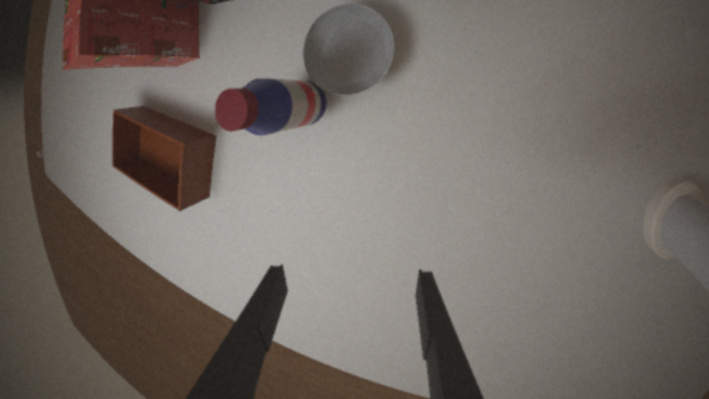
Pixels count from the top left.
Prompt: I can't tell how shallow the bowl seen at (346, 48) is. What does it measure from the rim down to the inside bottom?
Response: 1.9 cm

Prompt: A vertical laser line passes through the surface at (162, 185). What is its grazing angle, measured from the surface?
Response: 0 degrees

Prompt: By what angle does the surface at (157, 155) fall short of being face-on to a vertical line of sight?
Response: 0 degrees

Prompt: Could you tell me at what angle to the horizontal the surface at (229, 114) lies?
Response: 0 degrees

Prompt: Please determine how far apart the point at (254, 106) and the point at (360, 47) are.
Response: 12.5 cm

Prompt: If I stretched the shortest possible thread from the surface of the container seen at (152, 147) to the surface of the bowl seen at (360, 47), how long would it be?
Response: 15.3 cm

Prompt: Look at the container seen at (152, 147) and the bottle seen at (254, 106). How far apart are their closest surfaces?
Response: 10.7 cm

